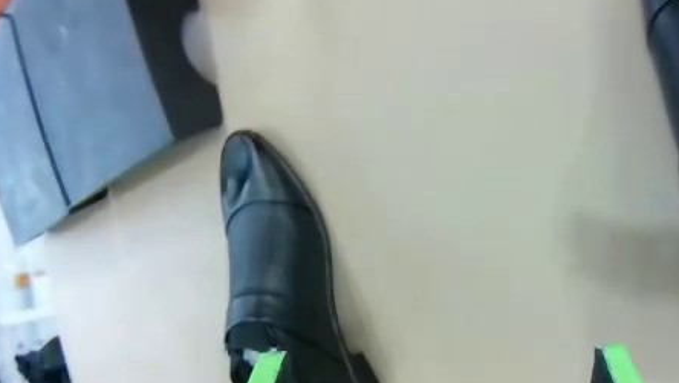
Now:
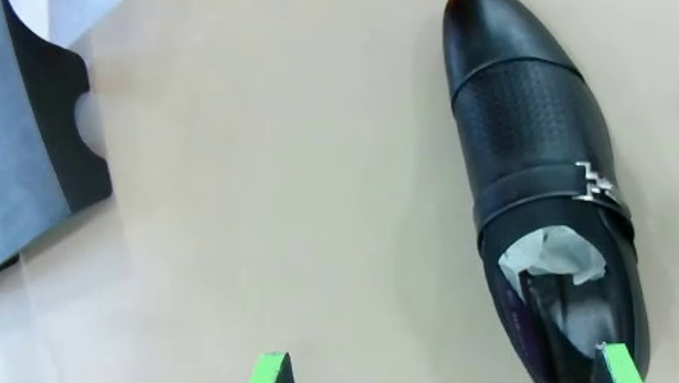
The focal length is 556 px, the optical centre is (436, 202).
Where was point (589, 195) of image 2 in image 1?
out of view
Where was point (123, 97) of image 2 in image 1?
[238, 17]
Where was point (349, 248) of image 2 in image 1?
[505, 191]
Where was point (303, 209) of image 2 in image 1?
[452, 143]
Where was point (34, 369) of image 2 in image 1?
[117, 312]
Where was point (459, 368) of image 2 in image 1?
[622, 335]
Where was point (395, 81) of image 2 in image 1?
[569, 4]
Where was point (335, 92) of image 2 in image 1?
[497, 13]
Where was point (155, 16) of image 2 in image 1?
out of view
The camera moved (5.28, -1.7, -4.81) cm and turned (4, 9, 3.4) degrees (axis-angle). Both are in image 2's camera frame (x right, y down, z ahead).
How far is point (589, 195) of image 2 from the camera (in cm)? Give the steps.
Match in image 1: out of view, so can't triangulate
Estimated depth ≈ 27.1 cm
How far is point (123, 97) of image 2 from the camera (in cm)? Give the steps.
Match in image 1: (238, 17)
Lens distortion: too large to triangulate
Estimated depth ≈ 48.1 cm
